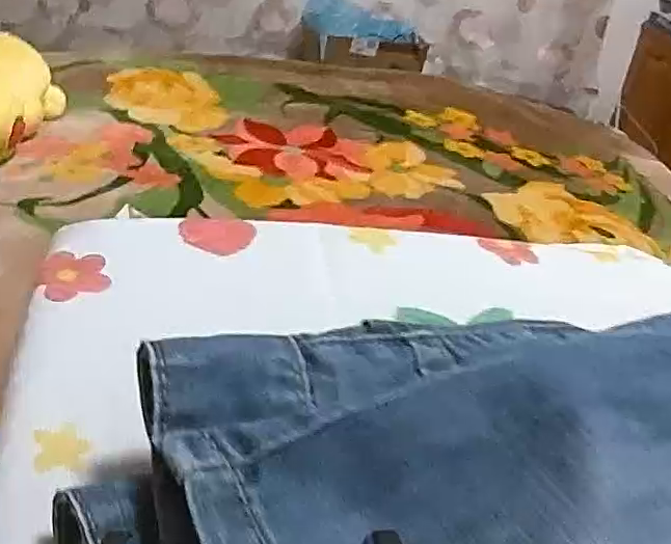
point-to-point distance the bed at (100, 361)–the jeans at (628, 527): 6.8 inches
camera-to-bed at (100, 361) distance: 8.3 inches
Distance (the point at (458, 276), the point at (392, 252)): 1.3 inches
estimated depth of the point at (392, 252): 11.7 inches
